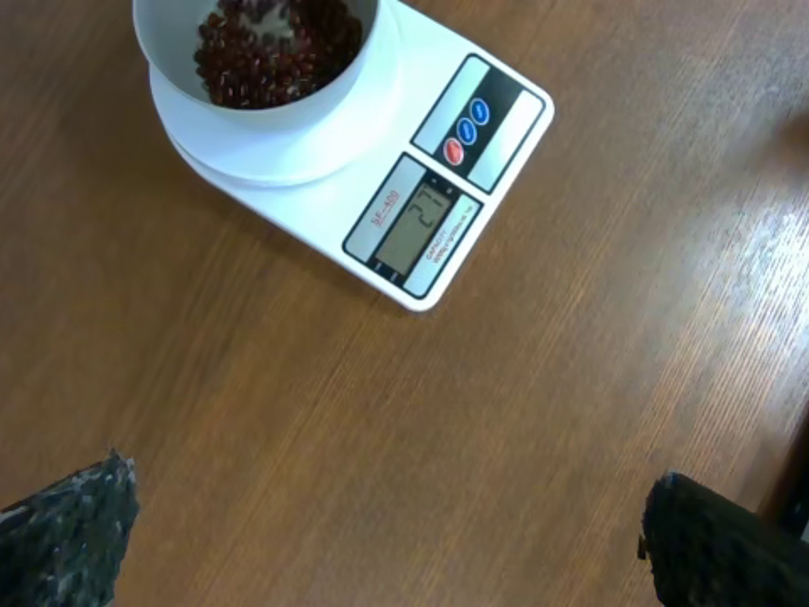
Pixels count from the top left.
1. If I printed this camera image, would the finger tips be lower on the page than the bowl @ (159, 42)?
Yes.
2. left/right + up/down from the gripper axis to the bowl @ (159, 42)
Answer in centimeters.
It's 11.9 cm to the left and 7.0 cm up.
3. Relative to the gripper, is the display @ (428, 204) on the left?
No
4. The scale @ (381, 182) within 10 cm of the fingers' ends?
No
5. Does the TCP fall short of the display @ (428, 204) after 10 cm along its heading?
Yes
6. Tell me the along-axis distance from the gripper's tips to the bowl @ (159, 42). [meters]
Approximately 0.229 m.
